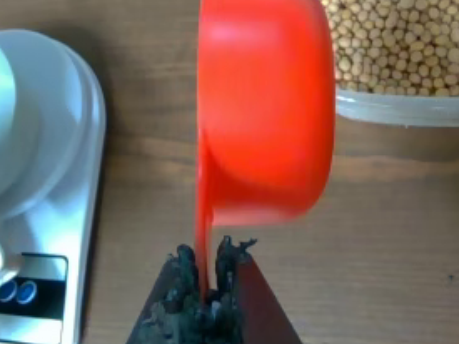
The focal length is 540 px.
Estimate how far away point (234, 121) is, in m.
0.096
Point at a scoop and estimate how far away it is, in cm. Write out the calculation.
Location: (267, 86)
Endpoints: (198, 131), (333, 133)
Apparent size = √((333 − 198)² + (133 − 131)²) = 135 px
Physical size ≈ 2.5 cm
Depth = focal length × physical size / apparent size = 540 × 2.5 / 135 = 10.0 cm
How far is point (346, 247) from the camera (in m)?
0.318
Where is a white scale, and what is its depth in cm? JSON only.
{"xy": [22, 324], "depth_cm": 33.8}
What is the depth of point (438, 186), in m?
0.318
